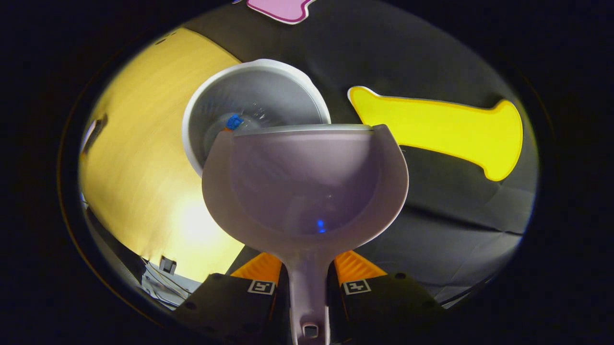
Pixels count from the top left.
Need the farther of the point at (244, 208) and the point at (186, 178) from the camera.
The point at (186, 178)
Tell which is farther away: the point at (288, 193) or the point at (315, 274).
The point at (288, 193)
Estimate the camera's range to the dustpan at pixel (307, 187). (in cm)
16.5cm
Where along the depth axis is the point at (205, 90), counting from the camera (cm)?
12.7cm
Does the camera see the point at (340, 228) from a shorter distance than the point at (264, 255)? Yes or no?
No
